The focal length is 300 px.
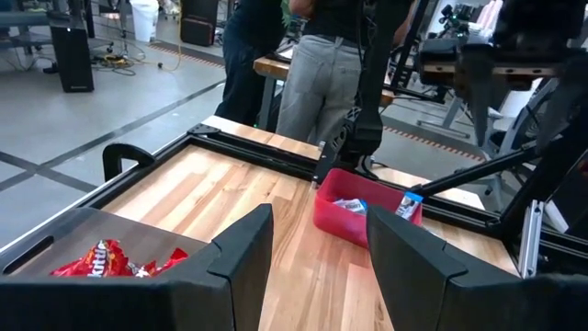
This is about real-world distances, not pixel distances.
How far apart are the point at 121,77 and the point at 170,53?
54.90 inches

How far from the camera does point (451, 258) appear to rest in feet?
0.220

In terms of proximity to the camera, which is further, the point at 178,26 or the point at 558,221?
the point at 178,26

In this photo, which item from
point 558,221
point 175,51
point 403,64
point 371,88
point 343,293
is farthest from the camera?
point 175,51

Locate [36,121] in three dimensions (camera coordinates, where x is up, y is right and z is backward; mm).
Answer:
(350, -1968, -2234)

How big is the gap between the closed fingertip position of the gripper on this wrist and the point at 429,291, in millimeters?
48

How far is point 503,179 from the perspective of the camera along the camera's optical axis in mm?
2643

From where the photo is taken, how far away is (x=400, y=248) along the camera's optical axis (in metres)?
0.079

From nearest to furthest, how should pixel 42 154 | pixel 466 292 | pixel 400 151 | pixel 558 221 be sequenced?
pixel 466 292, pixel 42 154, pixel 558 221, pixel 400 151

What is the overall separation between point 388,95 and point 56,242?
4.886 feet

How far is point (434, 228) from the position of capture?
616 millimetres

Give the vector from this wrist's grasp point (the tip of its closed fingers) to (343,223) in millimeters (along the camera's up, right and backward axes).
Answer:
(-78, 72, -408)

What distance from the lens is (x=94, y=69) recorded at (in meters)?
3.391

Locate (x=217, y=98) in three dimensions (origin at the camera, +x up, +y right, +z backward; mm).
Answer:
(785, -891, -3377)

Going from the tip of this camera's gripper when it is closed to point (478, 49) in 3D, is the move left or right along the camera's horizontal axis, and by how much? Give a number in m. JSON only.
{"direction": "right", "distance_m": 0.157}

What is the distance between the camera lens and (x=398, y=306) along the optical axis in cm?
8.1

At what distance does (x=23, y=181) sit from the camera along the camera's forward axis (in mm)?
1676

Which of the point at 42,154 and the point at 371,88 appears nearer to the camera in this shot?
the point at 371,88

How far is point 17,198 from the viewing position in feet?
5.124

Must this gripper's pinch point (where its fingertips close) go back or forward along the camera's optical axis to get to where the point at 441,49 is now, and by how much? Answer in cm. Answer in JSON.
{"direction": "forward", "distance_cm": 17.8}

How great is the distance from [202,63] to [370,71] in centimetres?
437.4

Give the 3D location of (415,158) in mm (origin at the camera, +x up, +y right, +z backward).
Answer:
(94, 1198, -2969)

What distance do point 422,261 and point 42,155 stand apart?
2482 millimetres

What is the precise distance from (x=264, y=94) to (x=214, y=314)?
72.33 inches

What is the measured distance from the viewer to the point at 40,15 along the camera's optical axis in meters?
2.862

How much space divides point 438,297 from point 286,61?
5.912 ft
